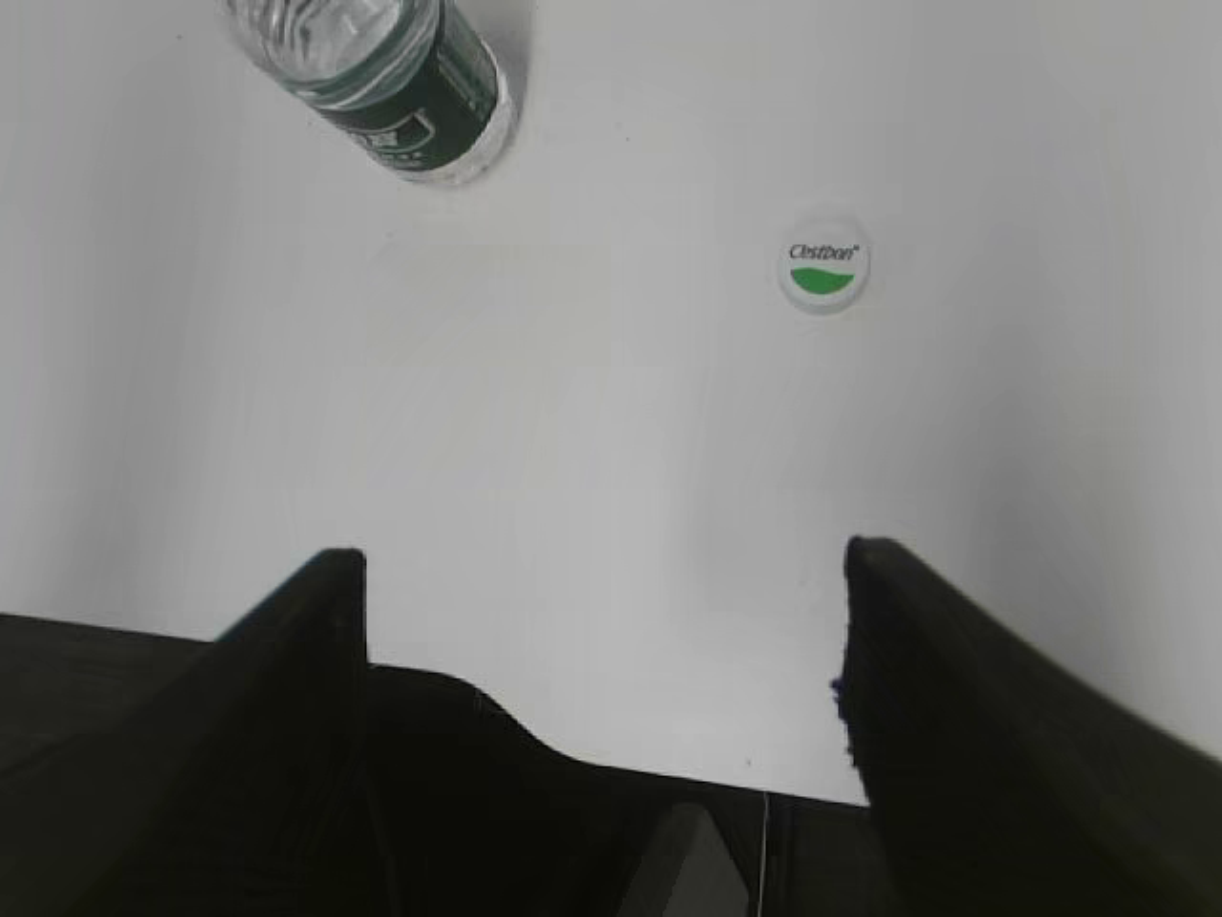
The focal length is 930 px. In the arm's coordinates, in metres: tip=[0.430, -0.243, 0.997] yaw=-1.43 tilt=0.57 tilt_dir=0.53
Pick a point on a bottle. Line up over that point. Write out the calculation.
Bottle: pixel (396, 71)
Going straight down, the gripper lands at: (742, 548)
Error right in the picture ~ -0.096 m
Error up in the picture ~ 0.149 m
Picture right, in the arm's axes = (cos(yaw), sin(yaw)) = (cos(-1.43), sin(-1.43)) = (0.140, -0.990)
Picture up, in the arm's axes = (-sin(yaw), cos(yaw)) = (0.990, 0.140)
Move = error right * picture right + error up * picture up = -0.096 * (0.140, -0.990) + 0.149 * (0.990, 0.140) = (0.134, 0.116) m
New position = tip + move = (0.430, -0.243) + (0.134, 0.116) = (0.564, -0.127) m
Length of the move = sqrt(0.134**2 + 0.116**2) = 0.177 m
Already lined up (within 0.02 m)? 0.177 >= 0.02, so no
